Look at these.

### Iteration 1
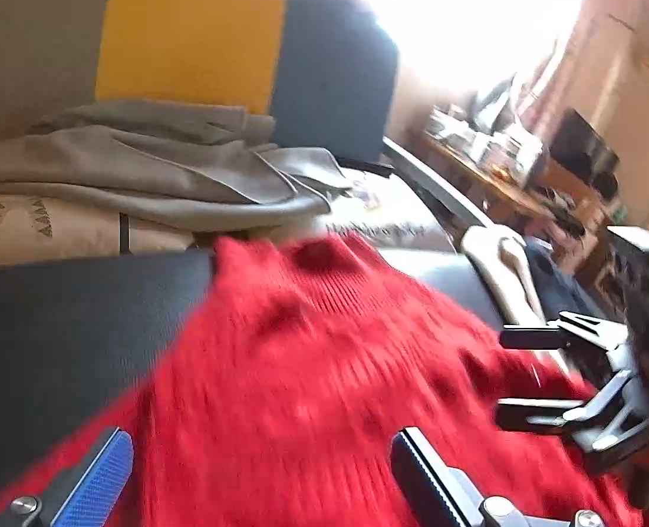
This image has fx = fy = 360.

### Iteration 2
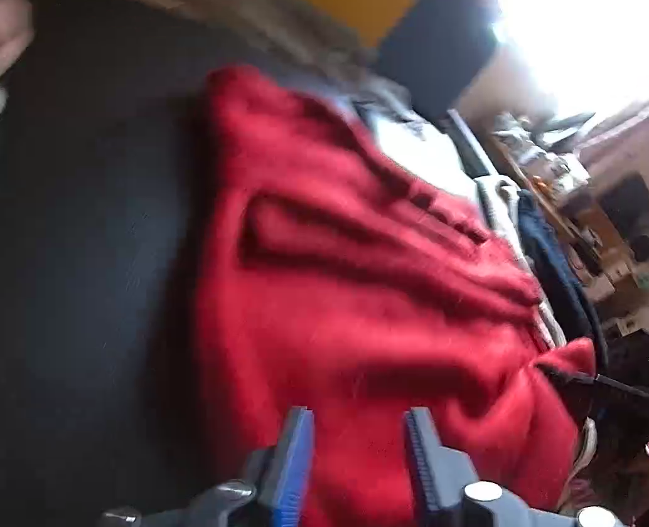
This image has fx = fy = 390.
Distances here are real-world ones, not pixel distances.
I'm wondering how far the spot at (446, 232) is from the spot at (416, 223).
4.4 cm
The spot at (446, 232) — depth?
37.4 cm
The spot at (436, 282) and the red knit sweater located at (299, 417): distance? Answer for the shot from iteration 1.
29.4 cm
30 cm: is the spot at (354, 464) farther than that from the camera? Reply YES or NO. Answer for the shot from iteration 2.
NO
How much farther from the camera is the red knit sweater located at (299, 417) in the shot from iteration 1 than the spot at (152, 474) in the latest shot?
5.6 cm
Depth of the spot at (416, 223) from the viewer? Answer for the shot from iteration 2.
35.0 cm
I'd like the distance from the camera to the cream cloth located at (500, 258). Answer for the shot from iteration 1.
51.7 cm
